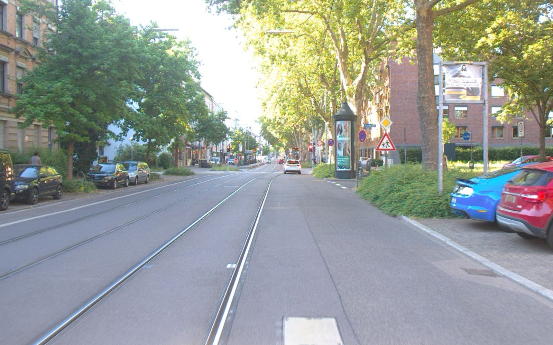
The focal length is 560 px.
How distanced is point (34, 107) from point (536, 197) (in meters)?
22.7

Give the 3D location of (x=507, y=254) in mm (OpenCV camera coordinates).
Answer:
(3923, 1325, 9336)

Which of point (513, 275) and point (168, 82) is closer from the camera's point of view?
point (513, 275)

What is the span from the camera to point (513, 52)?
32218mm

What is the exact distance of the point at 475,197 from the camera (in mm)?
11754

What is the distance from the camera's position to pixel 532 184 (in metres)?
9.47

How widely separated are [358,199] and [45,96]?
1572cm

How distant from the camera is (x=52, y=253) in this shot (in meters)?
9.39

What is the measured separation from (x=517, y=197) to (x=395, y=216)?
610cm

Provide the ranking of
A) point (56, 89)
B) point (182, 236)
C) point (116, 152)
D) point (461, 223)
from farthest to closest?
point (116, 152) > point (56, 89) > point (461, 223) > point (182, 236)

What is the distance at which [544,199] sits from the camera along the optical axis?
8.90 meters

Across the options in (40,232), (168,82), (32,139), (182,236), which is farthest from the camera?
(168,82)

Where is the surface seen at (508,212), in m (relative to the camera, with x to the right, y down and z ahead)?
(4.18, 0.69, 9.89)

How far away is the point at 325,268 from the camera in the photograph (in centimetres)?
772

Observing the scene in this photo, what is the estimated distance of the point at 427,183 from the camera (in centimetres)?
1627

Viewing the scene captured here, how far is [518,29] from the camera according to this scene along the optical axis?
28.6m

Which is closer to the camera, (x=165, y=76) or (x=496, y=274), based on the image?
(x=496, y=274)

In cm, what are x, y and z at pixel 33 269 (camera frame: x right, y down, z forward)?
(-334, 127, 789)

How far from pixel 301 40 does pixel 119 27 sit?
27.2 metres

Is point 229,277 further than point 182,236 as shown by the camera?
No

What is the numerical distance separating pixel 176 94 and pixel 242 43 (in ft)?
22.2

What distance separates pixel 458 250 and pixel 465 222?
3.41m

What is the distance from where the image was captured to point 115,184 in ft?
106
